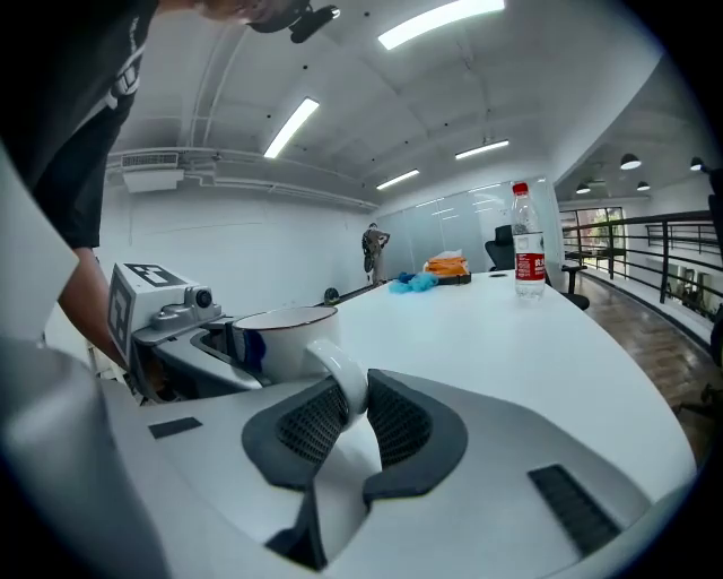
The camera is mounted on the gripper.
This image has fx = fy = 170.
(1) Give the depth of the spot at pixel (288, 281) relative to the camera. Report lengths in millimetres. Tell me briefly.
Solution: Along the camera's viewing axis, the spot at pixel (288, 281) is 3713 mm out.
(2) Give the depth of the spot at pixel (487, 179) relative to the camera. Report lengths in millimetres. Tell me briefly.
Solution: Along the camera's viewing axis, the spot at pixel (487, 179) is 3512 mm out.
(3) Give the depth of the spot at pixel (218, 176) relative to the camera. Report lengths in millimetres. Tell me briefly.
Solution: Along the camera's viewing axis, the spot at pixel (218, 176) is 2177 mm out.
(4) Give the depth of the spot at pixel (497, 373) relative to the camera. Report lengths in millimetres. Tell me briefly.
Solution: Along the camera's viewing axis, the spot at pixel (497, 373) is 136 mm out.
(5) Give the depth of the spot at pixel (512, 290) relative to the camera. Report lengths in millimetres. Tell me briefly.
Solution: Along the camera's viewing axis, the spot at pixel (512, 290) is 339 mm out.
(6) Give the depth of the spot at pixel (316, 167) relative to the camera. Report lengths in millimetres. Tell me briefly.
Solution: Along the camera's viewing axis, the spot at pixel (316, 167) is 3175 mm out.
